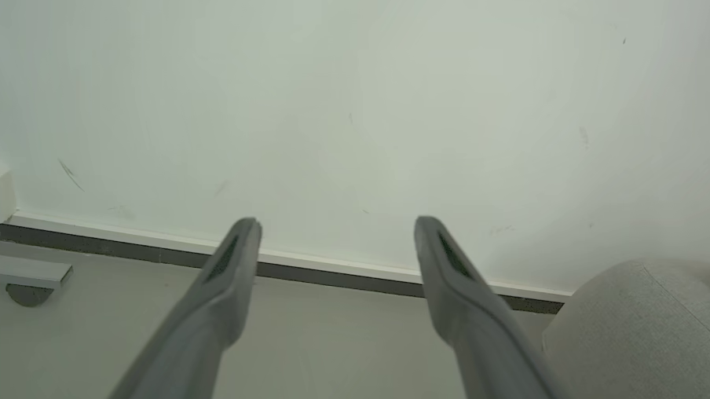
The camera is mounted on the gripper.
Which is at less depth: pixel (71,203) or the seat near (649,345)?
seat near (649,345)
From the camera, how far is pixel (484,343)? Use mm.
70
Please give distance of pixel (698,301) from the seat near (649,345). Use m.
0.085
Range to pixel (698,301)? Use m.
0.504
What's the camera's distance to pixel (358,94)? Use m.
0.629
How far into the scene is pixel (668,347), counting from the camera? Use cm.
48.7
